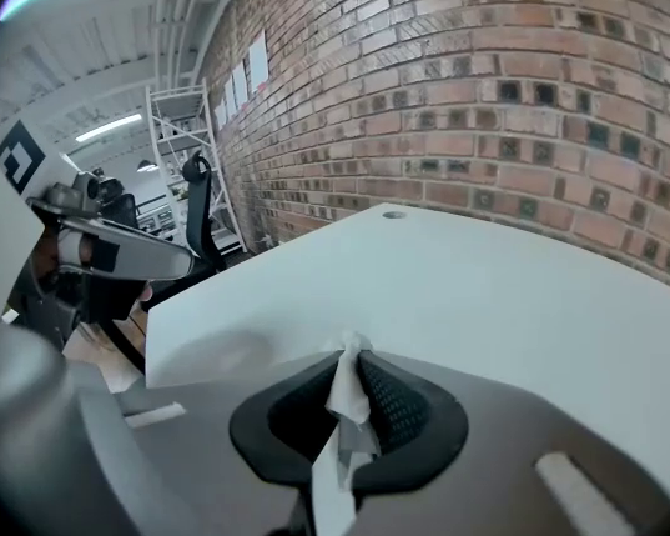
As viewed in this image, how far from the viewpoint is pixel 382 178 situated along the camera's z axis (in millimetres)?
517

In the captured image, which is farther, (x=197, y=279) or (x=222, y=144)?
(x=222, y=144)

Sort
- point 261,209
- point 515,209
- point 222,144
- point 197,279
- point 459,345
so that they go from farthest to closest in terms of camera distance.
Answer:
point 222,144, point 261,209, point 197,279, point 515,209, point 459,345

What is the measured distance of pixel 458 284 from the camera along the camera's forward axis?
20.0cm

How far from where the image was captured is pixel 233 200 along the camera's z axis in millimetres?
1884

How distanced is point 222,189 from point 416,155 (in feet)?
6.887

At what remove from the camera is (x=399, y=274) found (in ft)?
0.771

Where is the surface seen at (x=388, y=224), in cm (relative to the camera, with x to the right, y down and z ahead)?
(11.4, -9.4, 38.5)

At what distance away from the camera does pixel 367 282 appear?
0.230 meters

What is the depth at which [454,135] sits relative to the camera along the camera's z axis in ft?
1.045

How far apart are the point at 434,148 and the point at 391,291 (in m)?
0.394

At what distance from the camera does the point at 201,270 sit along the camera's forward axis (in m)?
0.969

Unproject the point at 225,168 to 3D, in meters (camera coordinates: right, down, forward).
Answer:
(-1.179, -1.032, 1.712)

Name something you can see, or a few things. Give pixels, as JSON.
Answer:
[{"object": "white tissue", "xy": [348, 385]}]

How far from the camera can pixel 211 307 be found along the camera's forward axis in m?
0.225

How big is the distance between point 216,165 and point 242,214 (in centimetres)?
63.8

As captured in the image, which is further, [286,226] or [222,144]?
[222,144]

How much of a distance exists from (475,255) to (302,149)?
0.771 meters
